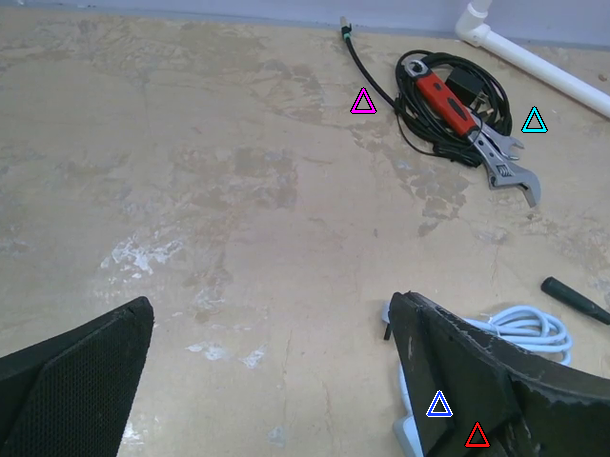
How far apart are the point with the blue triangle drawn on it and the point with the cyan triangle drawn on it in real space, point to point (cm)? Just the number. 62.4
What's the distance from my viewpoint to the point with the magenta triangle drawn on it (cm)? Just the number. 55.3
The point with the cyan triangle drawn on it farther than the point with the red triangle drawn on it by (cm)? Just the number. 52.3
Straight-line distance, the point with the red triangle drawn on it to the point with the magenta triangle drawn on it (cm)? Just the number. 51.7
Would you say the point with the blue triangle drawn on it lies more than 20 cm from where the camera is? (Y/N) N
